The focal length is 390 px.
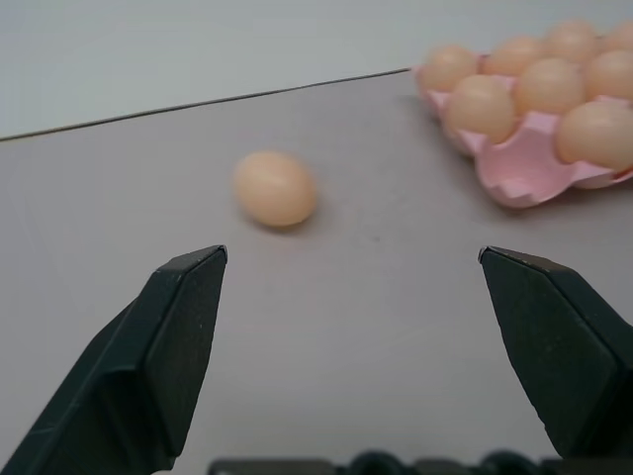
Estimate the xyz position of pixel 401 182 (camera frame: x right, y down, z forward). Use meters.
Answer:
(0.049, -0.033, 0.227)

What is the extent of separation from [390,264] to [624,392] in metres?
0.132

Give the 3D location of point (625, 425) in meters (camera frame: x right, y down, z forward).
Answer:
(0.049, 0.029, 0.061)

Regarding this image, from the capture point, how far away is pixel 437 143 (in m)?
0.249

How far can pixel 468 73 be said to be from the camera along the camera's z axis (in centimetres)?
23.2

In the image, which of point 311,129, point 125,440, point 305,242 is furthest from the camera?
point 311,129

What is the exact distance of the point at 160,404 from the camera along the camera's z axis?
63mm

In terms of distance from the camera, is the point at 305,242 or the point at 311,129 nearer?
the point at 305,242

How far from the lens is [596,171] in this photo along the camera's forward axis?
19.5 cm

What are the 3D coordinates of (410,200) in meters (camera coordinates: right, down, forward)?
(0.053, -0.022, 0.218)

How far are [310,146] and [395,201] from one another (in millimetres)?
69

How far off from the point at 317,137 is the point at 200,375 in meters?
0.200

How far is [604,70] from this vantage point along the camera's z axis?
22.2cm

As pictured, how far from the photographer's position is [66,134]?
10.52 inches

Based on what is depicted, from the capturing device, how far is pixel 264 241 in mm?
200

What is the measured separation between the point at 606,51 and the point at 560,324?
0.867 feet

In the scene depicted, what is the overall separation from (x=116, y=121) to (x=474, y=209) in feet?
0.808

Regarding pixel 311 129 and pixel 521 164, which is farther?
pixel 311 129

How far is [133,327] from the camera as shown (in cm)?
6.4

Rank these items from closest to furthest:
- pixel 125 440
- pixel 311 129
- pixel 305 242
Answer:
pixel 125 440 → pixel 305 242 → pixel 311 129

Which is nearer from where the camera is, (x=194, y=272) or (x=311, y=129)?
(x=194, y=272)

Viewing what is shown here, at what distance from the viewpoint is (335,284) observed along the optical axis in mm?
182

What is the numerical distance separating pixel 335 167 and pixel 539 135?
11.4cm
